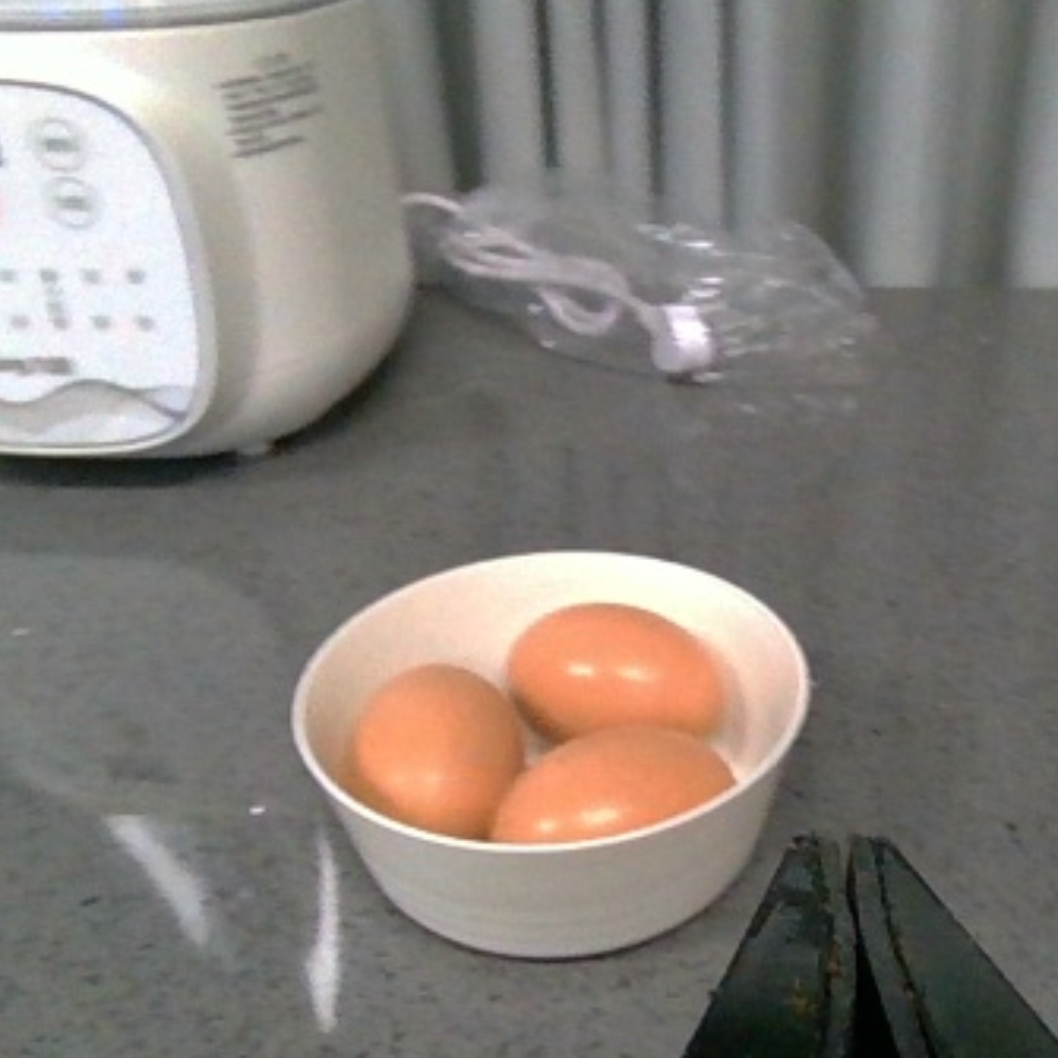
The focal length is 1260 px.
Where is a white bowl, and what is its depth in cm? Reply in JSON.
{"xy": [503, 898], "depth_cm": 26.1}
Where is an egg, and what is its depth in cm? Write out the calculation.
Position in the image: (611, 781)
Opposite edges: (500, 807), (719, 758)
Apparent size = sqrt((719 - 500)**2 + (807 - 758)**2) = 224 px
Real size ~ 5.0 cm
Distance = focal length * real size / apparent size = 1260 * 5.0 / 224 = 28.1 cm
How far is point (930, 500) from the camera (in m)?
0.481
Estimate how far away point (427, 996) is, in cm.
27.5
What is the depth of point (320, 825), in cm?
32.3
